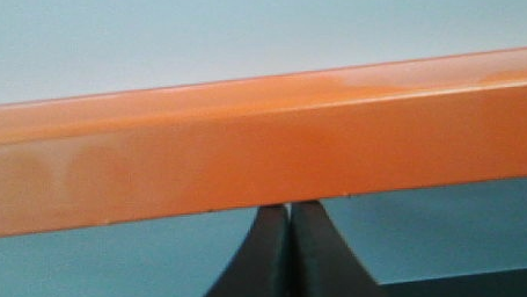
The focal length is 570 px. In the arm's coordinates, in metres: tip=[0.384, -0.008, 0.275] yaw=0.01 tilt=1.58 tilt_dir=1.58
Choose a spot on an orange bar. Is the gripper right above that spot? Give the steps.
Orange bar: at (58, 164)
Where the gripper would land: (289, 233)
Error right in the image: about -0.043 m
Error up in the image: about -0.003 m
Image right, in the arm's axes = (cos(yaw), sin(yaw)) = (cos(0.01), sin(0.01)) = (1.000, 0.010)
Image up, in the arm's axes = (-sin(yaw), cos(yaw)) = (-0.010, 1.000)
Move = error right * image right + error up * image up = -0.043 * (1.000, 0.010) + (-0.003) * (-0.010, 1.000) = (-0.043, -0.003) m
Target = tip + move = (0.384, -0.008) + (-0.043, -0.003) = (0.341, -0.011) m
Distance to move = sqrt((-0.043)^2 + (-0.003)^2) = 0.043 m
Lined up (within 0.02 m)? 0.043 >= 0.02, so no
